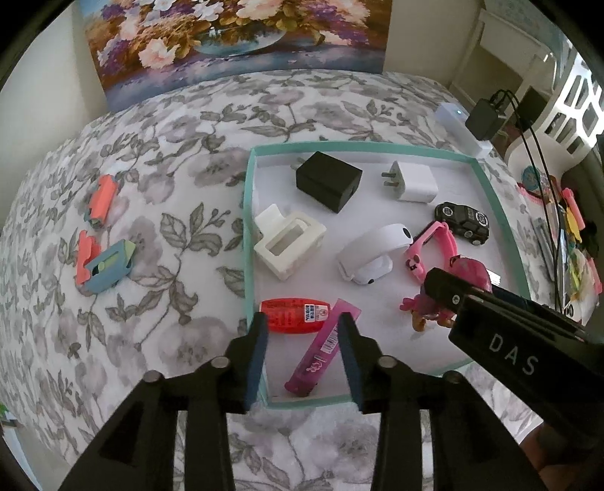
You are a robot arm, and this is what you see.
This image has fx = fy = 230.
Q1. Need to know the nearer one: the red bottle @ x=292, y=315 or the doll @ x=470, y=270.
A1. the doll

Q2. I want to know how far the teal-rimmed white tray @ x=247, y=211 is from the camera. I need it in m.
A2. 0.185 m

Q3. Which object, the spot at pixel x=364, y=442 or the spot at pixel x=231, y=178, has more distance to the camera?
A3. the spot at pixel x=231, y=178

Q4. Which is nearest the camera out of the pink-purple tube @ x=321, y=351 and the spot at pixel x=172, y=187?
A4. the pink-purple tube @ x=321, y=351

